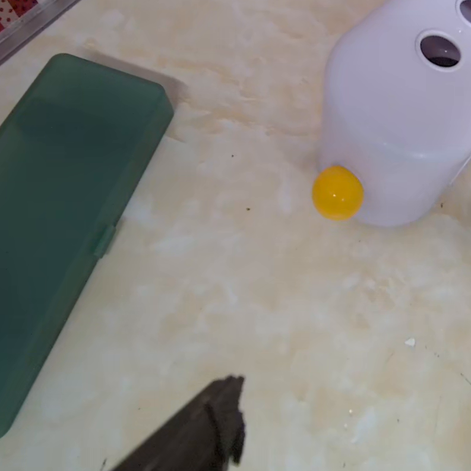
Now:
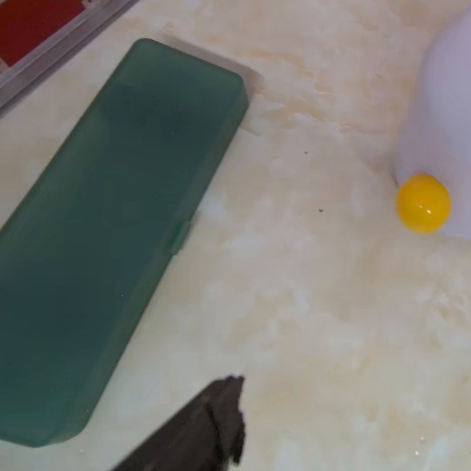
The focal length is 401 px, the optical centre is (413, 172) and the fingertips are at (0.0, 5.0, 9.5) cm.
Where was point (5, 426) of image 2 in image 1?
out of view
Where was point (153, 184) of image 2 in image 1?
[73, 191]
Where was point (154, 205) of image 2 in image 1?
[75, 211]
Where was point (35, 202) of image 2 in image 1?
out of view
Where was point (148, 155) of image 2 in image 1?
[68, 164]
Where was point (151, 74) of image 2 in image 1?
[69, 87]
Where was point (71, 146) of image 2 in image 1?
out of view
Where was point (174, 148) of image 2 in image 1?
[95, 157]
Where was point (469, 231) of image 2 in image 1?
[386, 218]
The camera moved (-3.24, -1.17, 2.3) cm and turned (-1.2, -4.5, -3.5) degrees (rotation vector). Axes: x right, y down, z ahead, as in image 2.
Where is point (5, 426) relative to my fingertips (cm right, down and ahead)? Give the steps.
Same point in image 1: out of view, so can't triangulate
Depth ≈ 16.7 cm
Right of the camera ≈ -17.1 cm
Down from the camera ≈ 9.9 cm
From the fingertips = (right, down, depth) − fingertips = (-17.1, 9.9, 16.7) − (0.0, 5.0, 9.5) = (-17.1, 4.9, 7.2) cm
If I closed now, would that point be between the fingertips? no
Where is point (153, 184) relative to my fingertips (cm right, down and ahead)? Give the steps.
Same point in image 1: (73, 191)
Lens distortion: small
Corrected for the turn = (73, 191) rotated by (1.2, 4.5, 3.5) degrees = (124, 163)
Shift in x = 124 − 153 = -29 px
Pixels from centre = 124 − 413 = -289 px
Depth = (focal length × move right − pixels from centre × move ahead) / shift = (401 × (-3.24) − (-289) × 2.3) / (-29) = (-1299.24 − (-664.7)) / (-29) = -634.54 / (-29) = 21.9 cm
Right of the camera = (x − centre x) × depth / focal length = (153 − 413) × 21.9 / 401 = -14.2 cm
Down from the camera = (y − centre y) × depth / focal length = (184 − 172) × 21.9 / 401 = 0.7 cm
From the fingertips = (right, down, depth) − fingertips = (-14.2, 0.7, 21.9) − (0.0, 5.0, 9.5) = (-14.2, -4.3, 12.4) cm
If I closed now, would that point be between the fingertips? no
